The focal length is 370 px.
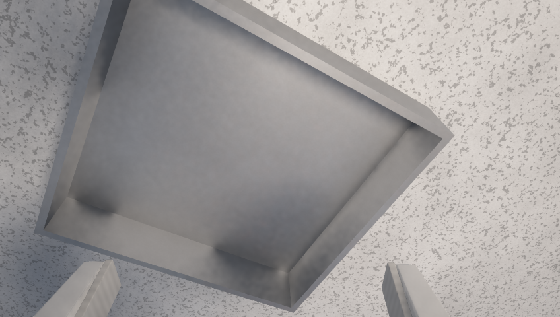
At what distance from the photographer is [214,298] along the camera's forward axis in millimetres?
237

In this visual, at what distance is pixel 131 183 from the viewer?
18.2 centimetres

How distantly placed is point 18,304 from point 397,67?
0.264 meters

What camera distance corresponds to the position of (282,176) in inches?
7.24

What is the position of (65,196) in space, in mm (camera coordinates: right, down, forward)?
(-106, 19, 181)

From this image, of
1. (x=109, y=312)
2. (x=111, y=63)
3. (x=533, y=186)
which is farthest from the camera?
(x=109, y=312)

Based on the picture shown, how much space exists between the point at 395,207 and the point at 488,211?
55mm

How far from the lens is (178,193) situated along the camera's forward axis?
0.613 feet

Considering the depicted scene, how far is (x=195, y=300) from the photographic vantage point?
0.780 ft

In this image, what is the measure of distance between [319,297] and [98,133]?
16.8 cm

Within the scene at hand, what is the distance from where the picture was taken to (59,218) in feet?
0.568

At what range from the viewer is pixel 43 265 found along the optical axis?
0.214m

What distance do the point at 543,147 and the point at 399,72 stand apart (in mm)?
92

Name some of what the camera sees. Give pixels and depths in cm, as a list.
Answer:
- tray (228, 148): 17.4 cm

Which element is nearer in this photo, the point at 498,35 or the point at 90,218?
the point at 498,35

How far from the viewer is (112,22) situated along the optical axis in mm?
126

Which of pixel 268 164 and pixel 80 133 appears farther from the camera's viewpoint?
pixel 268 164

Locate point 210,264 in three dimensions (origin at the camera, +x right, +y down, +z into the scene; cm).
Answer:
(-3.7, 5.7, 19.8)
